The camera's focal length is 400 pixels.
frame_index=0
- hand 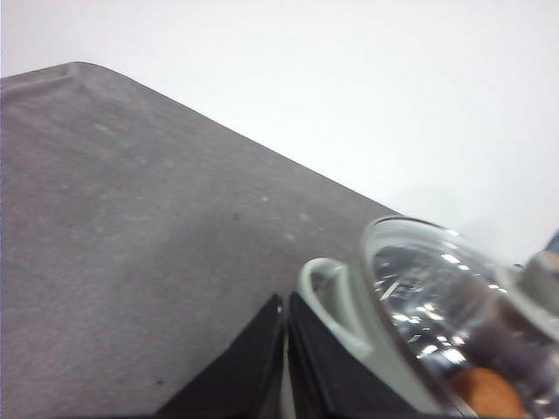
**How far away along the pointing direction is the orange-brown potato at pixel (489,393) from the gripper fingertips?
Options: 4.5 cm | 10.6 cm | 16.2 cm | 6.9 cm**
10.6 cm

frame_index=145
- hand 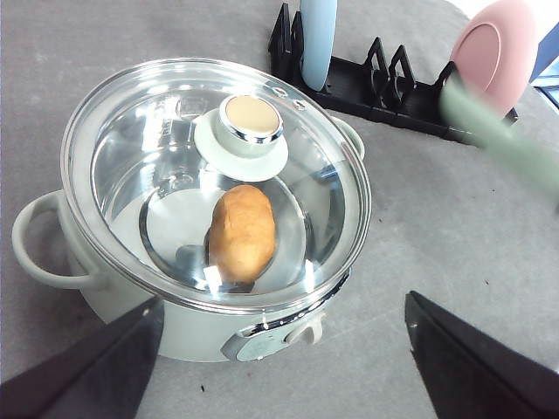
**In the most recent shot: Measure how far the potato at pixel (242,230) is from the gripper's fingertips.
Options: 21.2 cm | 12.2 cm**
21.2 cm

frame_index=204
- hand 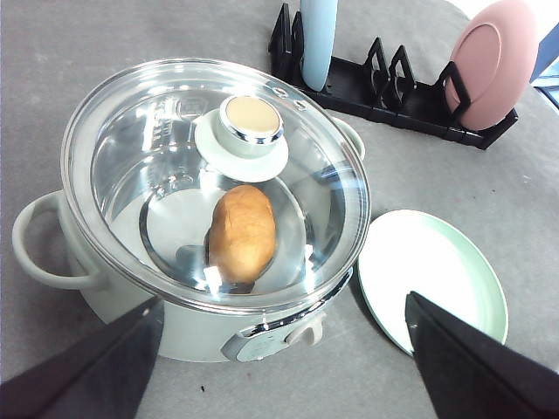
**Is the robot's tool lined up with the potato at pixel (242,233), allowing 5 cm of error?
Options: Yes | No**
No

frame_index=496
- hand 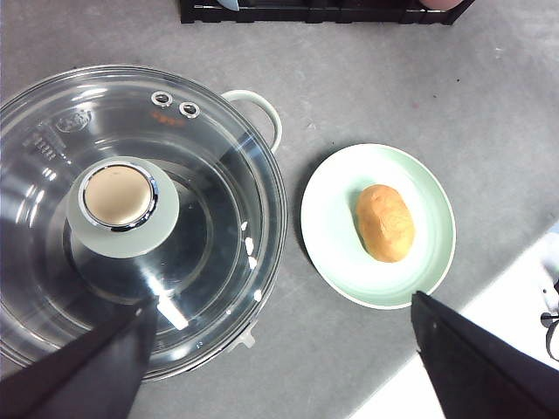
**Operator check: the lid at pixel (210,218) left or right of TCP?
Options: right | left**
left

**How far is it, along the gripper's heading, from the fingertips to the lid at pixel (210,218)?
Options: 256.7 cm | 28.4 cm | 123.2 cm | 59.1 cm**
28.4 cm

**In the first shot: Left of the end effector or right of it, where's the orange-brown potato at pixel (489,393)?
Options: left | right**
right

